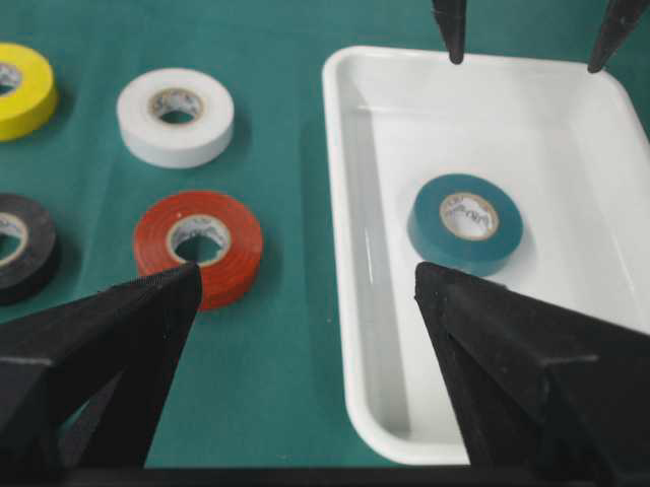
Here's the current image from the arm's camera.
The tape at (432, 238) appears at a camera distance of 39.5 centimeters.
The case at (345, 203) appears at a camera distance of 37.7 centimeters.
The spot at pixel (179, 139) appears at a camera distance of 41.5 centimeters.
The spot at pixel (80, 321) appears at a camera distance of 10.6 centimeters.
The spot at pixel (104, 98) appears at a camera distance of 45.3 centimeters.
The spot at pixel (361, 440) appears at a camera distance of 34.0 centimeters.
